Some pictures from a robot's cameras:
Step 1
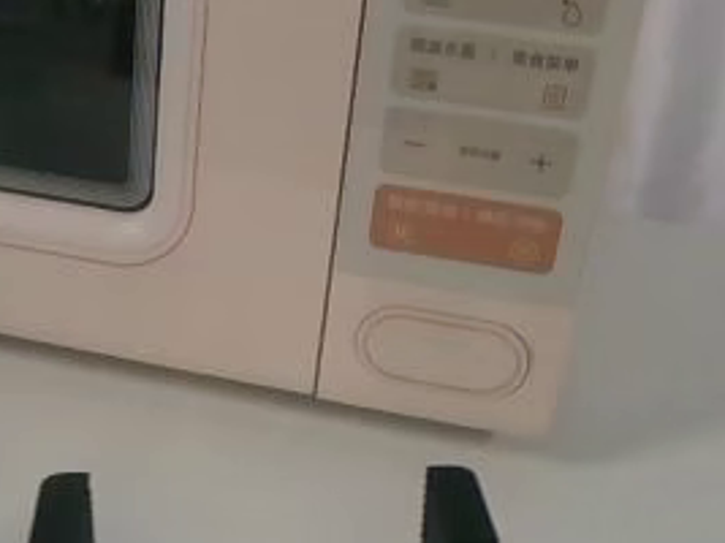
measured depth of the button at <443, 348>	15 inches
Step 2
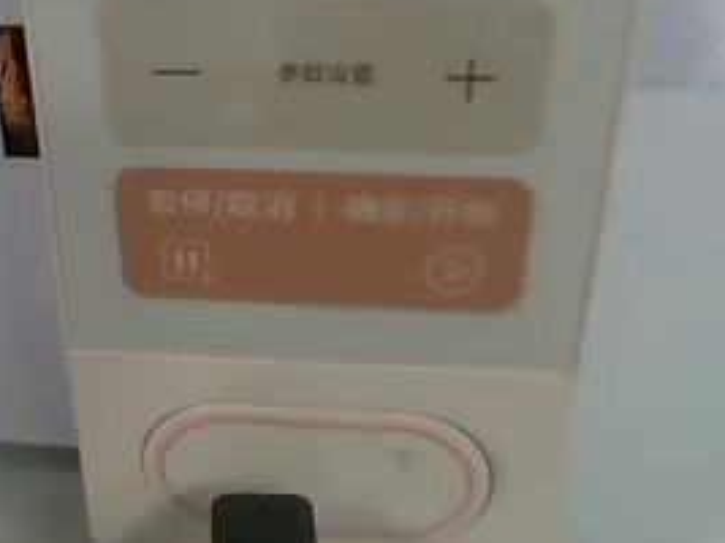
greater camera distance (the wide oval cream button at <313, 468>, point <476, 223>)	the wide oval cream button at <313, 468>
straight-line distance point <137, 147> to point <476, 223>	2 inches
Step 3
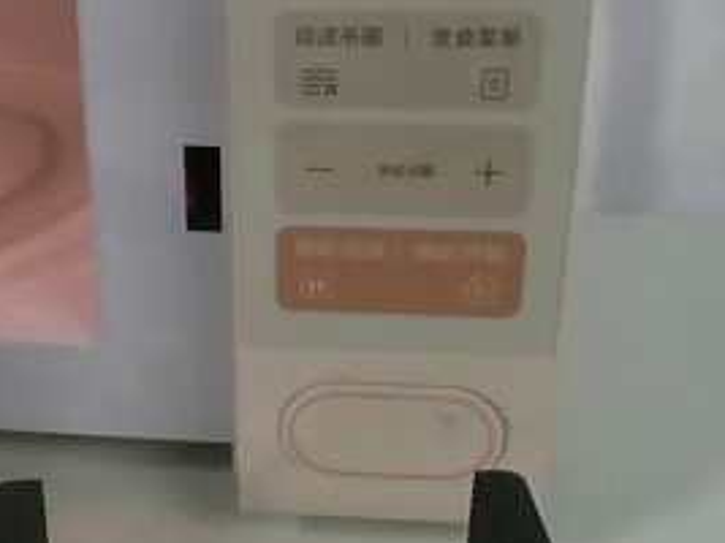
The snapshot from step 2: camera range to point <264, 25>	5 inches
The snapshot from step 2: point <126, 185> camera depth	6 inches
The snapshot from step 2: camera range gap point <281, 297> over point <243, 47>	1 inch
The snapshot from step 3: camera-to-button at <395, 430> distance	11 inches
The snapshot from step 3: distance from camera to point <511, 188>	10 inches
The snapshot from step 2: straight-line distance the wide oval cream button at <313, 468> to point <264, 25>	3 inches
